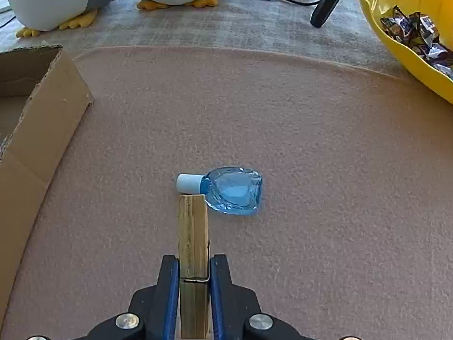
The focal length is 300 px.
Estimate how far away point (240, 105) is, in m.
0.23
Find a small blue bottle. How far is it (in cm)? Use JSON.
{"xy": [231, 190], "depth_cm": 18.4}
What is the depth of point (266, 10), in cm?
29.2
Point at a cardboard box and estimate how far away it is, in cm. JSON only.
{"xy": [30, 99], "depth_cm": 18.1}
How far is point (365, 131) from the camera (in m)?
0.20
